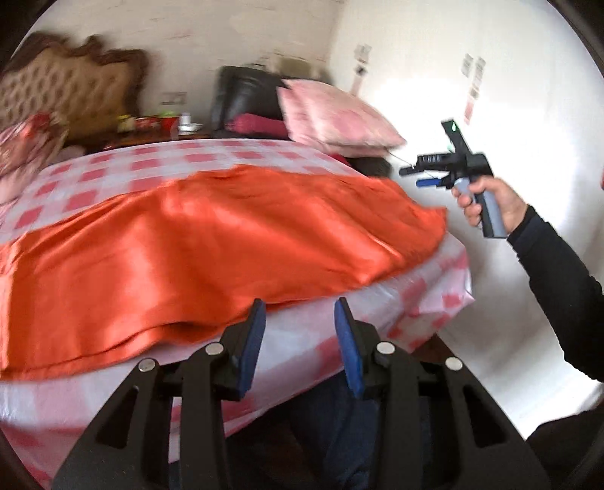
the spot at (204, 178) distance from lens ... 28.5 cm
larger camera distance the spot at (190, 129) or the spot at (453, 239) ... the spot at (190, 129)
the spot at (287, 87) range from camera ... 105.5 cm
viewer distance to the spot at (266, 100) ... 109.9 cm
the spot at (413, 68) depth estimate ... 86.0 cm
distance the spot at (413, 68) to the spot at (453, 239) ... 112.4 cm
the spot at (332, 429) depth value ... 20.8 cm
